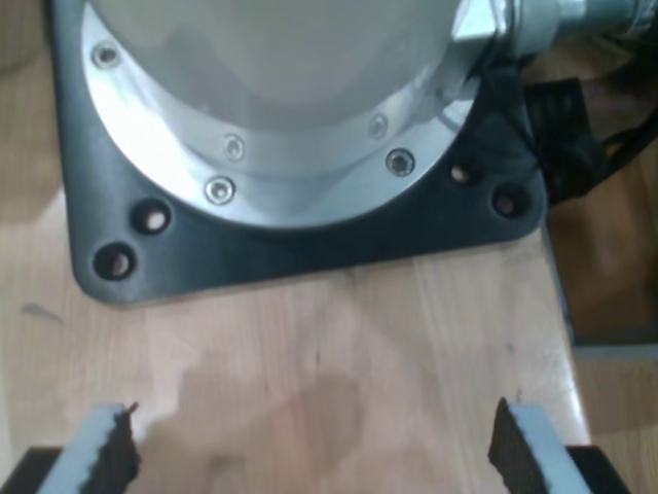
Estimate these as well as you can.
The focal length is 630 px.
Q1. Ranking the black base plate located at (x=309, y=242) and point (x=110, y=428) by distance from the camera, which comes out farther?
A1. black base plate located at (x=309, y=242)

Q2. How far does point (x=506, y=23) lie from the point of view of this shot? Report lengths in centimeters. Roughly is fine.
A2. 15

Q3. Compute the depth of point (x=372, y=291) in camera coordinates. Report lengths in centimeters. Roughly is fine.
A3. 19

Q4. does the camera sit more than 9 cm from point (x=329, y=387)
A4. Yes

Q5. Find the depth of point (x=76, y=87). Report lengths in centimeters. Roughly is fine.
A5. 20

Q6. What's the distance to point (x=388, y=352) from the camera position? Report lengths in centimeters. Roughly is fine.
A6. 19

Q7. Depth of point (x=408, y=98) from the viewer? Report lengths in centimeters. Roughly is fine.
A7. 12

